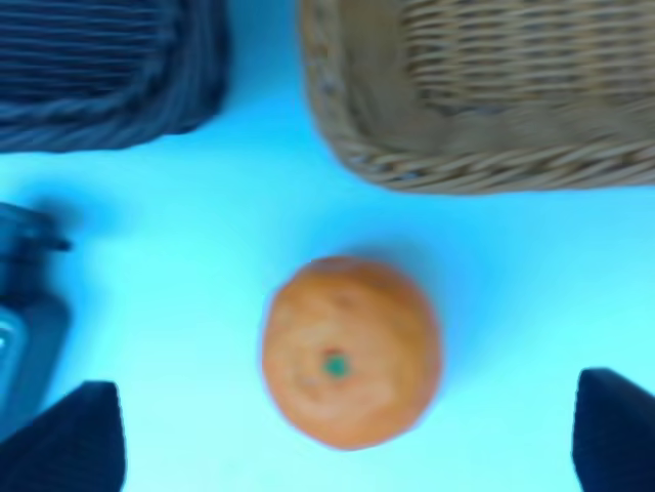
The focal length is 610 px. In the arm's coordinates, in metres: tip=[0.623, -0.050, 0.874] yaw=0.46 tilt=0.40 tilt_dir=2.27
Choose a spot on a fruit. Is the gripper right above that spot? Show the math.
Fruit: pixel (351, 351)
Where the gripper would land: (368, 331)
Error right in the picture ≈ -0.007 m
Error up in the picture ≈ -0.007 m
Picture right, in the arm's axes = (cos(yaw), sin(yaw)) = (cos(0.46), sin(0.46)) = (0.896, 0.444)
Picture up, in the arm's axes = (-sin(yaw), cos(yaw)) = (-0.444, 0.896)
Move = error right · picture right + error up · picture up = -0.007 · (0.896, 0.444) + (-0.007) · (-0.444, 0.896) = (-0.003, -0.009) m
New position = tip + move = (0.623, -0.050) + (-0.003, -0.009) = (0.620, -0.059) m
Length of the move = √((-0.003)² + (-0.009)²) = 0.009 m
Lined up (within 0.02 m)? 0.009 < 0.02, so yes
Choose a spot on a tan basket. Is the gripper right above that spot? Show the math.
Tan basket: pixel (442, 96)
Where the gripper would land: (368, 331)
Error right in the picture ≈ 0.031 m
Error up in the picture ≈ 0.095 m
Picture right, in the arm's axes = (cos(yaw), sin(yaw)) = (cos(0.46), sin(0.46)) = (0.896, 0.444)
Picture up, in the arm's axes = (-sin(yaw), cos(yaw)) = (-0.444, 0.896)
Move = error right · picture right + error up · picture up = 0.031 · (0.896, 0.444) + 0.095 · (-0.444, 0.896) = (-0.014, 0.099) m
New position = tip + move = (0.623, -0.050) + (-0.014, 0.099) = (0.609, 0.049) m
Length of the move = √((-0.014)² + 0.099²) = 0.100 m
Lined up (within 0.02 m)? 0.100 ≥ 0.02, so no
